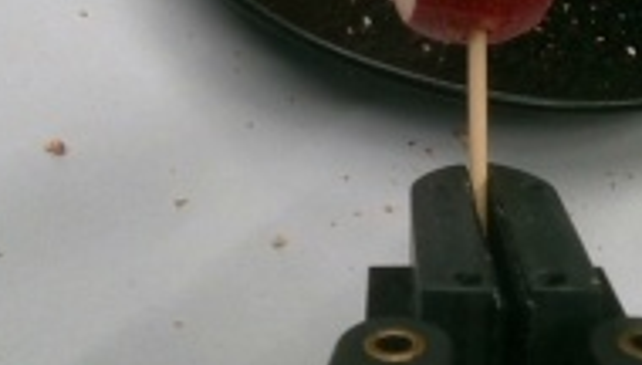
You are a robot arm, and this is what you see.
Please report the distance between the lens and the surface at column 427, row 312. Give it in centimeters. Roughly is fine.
8

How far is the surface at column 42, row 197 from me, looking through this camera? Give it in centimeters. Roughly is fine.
17

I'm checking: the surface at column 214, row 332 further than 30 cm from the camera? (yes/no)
No.

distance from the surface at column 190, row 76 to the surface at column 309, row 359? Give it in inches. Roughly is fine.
3

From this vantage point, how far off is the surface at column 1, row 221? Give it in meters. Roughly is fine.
0.16

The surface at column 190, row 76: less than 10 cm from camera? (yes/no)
No.

